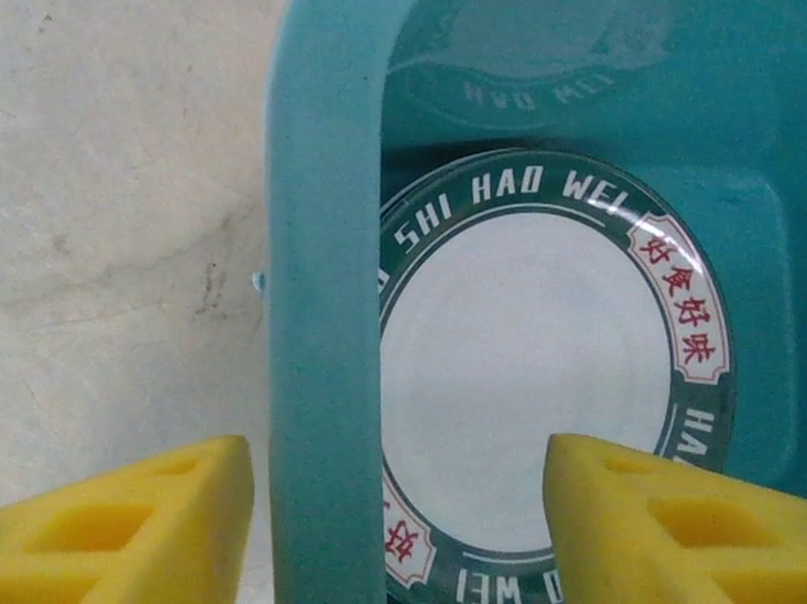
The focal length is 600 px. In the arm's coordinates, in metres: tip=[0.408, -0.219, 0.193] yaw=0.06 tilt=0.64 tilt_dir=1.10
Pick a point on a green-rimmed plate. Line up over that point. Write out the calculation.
Green-rimmed plate: pixel (547, 361)
Where the gripper would land: (255, 358)
Offset right in the image ≈ 0.113 m
Offset up in the image ≈ -0.003 m
Image right, in the arm's axes = (cos(yaw), sin(yaw)) = (cos(0.06), sin(0.06)) = (0.998, 0.060)
Image up, in the arm's axes = (-sin(yaw), cos(yaw)) = (-0.060, 0.998)
Move = offset right × image right + offset up × image up = 0.113 × (0.998, 0.060) + (-0.003) × (-0.060, 0.998) = (0.113, 0.004) m
New position = tip + move = (0.408, -0.219) + (0.113, 0.004) = (0.521, -0.215) m
Length of the move = √(0.113² + 0.004²) = 0.113 m
Lined up already (within 0.02 m)? 0.113 ≥ 0.02, so no
